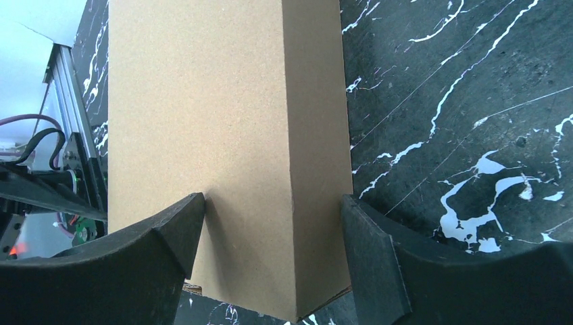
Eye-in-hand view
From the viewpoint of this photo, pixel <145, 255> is 0.08 m away.
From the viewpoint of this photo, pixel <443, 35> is 0.14 m away.
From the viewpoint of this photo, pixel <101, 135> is 0.41 m away.
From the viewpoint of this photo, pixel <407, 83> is 0.15 m away.
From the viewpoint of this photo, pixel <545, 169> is 0.11 m away.
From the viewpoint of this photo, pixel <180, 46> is 0.17 m away.
